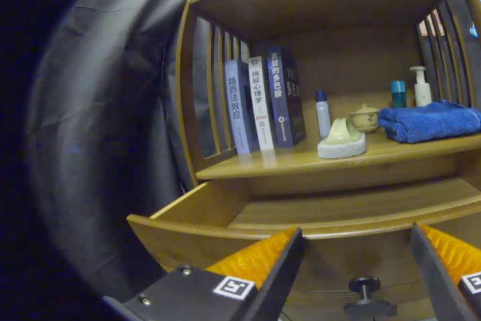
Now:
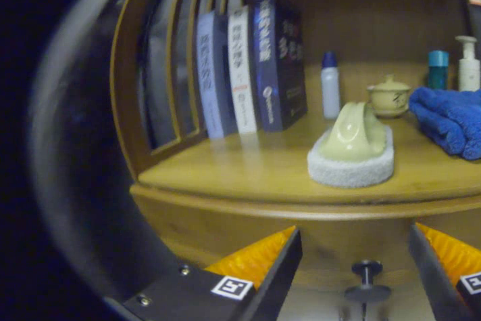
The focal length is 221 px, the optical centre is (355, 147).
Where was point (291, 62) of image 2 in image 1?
[294, 99]
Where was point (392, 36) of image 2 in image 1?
[364, 73]
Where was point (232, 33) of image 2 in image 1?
[252, 77]
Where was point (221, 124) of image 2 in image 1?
[247, 143]
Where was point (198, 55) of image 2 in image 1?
[228, 92]
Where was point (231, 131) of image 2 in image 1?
[255, 149]
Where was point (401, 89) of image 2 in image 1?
[373, 112]
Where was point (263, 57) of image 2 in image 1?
[276, 94]
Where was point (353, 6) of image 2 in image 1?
[333, 53]
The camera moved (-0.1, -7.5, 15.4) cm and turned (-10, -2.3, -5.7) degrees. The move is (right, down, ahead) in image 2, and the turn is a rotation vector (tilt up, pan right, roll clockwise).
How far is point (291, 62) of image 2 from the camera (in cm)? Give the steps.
Match in image 1: (294, 99)
Lens distortion: too large to triangulate
Estimated depth ≈ 37.1 cm
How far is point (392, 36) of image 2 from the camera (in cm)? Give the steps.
Match in image 1: (364, 73)
Lens distortion: too large to triangulate
Estimated depth ≈ 43.0 cm
